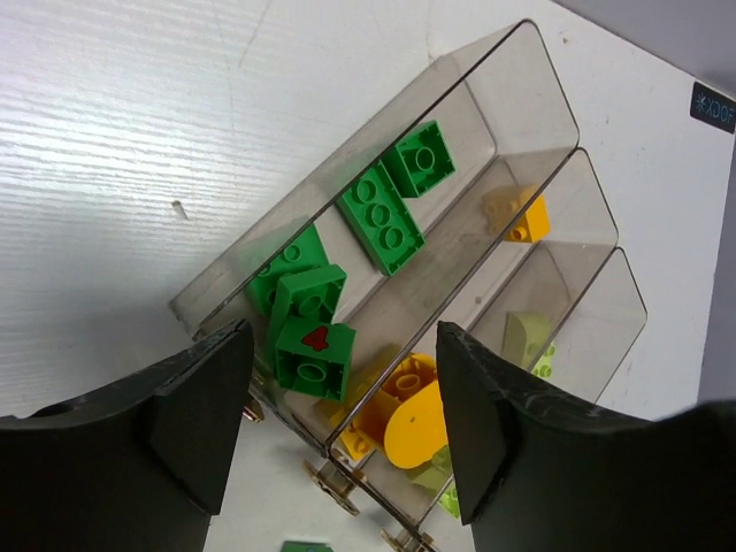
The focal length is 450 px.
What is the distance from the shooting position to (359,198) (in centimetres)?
24.2

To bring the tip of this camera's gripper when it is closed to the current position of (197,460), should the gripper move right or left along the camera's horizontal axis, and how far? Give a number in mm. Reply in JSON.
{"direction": "left", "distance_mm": 31}

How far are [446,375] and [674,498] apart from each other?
0.089m

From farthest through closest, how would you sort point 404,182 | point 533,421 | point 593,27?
point 593,27
point 404,182
point 533,421

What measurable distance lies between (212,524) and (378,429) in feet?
0.338

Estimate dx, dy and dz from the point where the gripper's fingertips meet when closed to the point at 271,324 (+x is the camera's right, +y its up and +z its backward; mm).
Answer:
(-33, -3, -51)

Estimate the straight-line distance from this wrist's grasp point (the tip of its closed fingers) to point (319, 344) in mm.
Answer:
45

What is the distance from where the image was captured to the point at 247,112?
0.723 feet

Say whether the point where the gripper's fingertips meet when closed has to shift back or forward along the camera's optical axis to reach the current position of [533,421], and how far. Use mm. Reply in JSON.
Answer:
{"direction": "back", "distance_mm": 82}

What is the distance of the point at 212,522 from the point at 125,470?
0.193 metres

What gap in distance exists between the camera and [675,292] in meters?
0.476

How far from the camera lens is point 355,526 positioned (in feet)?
0.951

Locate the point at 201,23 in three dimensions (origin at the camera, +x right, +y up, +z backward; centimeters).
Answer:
(-7.2, 11.7, -20.4)

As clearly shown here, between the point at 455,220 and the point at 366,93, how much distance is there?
0.091m

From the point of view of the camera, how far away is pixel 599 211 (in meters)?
0.288

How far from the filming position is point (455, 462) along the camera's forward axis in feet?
0.388

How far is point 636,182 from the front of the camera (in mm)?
410

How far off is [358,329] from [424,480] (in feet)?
0.293

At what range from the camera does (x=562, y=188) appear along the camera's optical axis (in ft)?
0.968

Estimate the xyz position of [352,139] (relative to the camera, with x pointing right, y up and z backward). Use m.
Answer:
(-0.004, 0.077, -0.247)

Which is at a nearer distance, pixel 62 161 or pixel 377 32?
pixel 62 161

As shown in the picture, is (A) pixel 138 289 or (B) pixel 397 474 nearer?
(A) pixel 138 289

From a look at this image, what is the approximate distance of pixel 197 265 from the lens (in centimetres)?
21.8

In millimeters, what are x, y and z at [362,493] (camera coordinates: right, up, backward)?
(2, -137, -289)

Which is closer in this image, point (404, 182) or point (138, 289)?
point (138, 289)

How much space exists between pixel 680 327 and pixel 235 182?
1.651 ft

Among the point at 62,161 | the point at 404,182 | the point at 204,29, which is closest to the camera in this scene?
the point at 62,161
